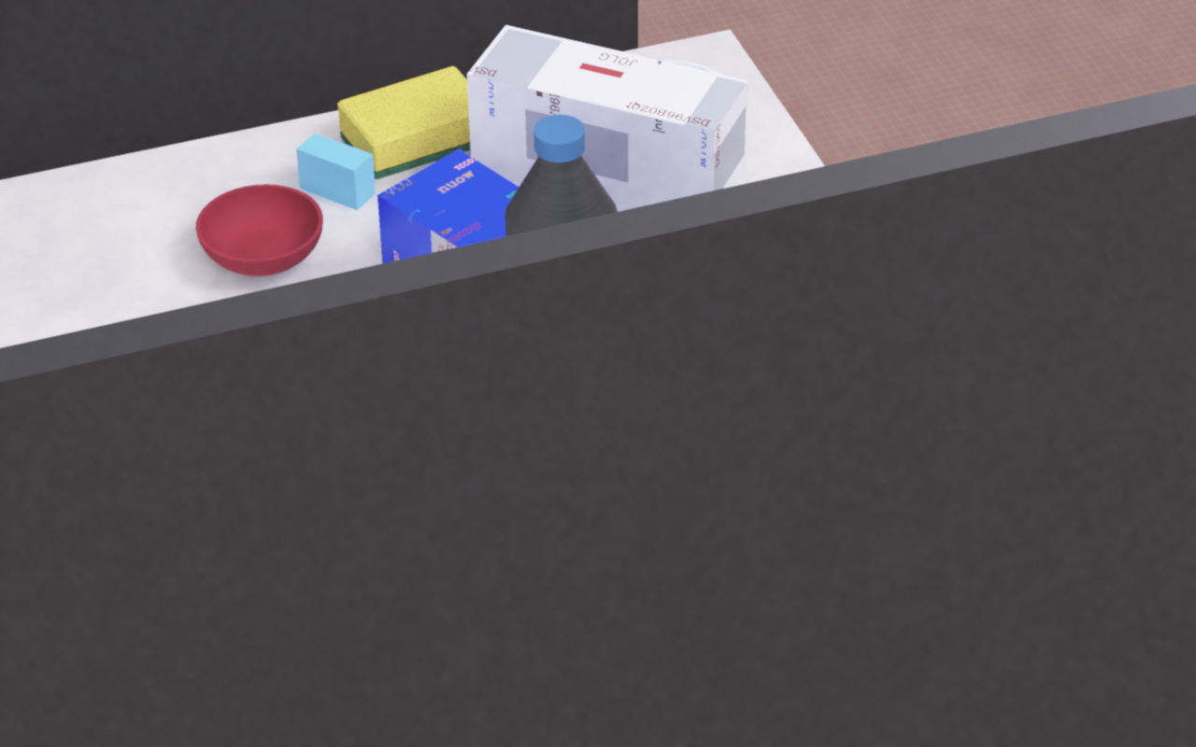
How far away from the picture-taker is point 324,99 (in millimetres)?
2353

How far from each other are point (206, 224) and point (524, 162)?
0.710 feet

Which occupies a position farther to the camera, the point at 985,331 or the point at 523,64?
the point at 523,64

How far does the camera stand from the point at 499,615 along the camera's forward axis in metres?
1.267

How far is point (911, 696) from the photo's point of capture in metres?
1.397

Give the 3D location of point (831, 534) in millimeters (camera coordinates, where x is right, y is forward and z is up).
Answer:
(104, 1307, -72)

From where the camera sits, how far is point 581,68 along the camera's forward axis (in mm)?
1936

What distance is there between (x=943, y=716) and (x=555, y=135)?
461mm

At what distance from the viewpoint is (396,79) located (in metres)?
2.365

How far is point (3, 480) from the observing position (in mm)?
1127

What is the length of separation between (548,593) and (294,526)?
131 mm

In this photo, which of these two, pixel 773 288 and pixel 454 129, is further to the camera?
pixel 454 129

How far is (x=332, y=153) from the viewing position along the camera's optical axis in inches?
78.04

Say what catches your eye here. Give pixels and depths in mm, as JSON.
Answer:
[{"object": "sponge", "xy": [409, 121], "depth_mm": 2014}, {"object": "bowl", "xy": [260, 229], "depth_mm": 1967}]

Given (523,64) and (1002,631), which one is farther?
(523,64)

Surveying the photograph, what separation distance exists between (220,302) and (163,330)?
26mm

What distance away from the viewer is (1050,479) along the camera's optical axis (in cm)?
133.4

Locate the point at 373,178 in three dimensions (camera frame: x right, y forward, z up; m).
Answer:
(-0.154, 1.993, 0.133)
